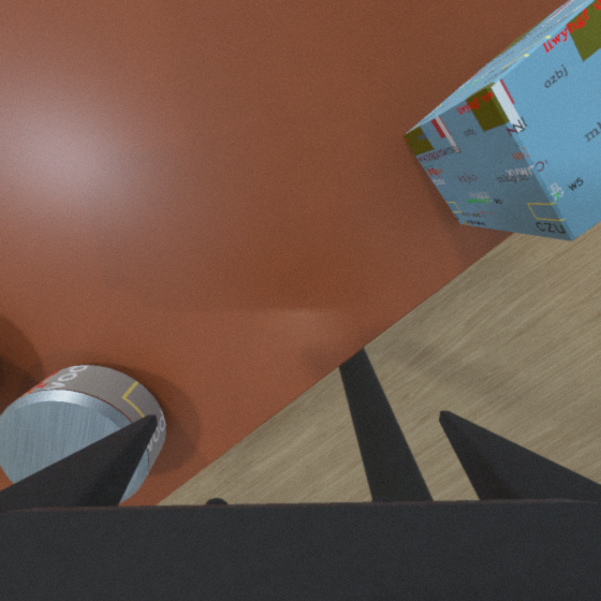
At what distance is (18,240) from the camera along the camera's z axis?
0.17 metres

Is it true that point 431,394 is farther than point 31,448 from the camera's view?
Yes

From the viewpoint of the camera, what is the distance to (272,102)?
156 mm

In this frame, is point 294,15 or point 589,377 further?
point 589,377

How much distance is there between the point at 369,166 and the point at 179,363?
0.16 meters

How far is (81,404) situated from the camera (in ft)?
0.55

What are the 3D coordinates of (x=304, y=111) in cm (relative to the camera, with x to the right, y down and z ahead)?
(0.2, -9.4, 15.8)

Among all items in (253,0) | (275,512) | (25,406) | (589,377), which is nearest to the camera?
(275,512)

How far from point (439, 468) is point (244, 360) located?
1542 millimetres

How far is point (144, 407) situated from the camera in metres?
0.19

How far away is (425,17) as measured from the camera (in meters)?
0.15

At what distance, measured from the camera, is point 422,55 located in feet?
0.50

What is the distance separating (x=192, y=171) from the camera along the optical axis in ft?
0.54

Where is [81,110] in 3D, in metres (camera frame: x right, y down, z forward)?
(-0.108, -0.094, 0.156)

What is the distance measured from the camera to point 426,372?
125.9 cm

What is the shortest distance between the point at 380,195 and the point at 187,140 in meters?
0.10

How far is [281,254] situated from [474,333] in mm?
1240
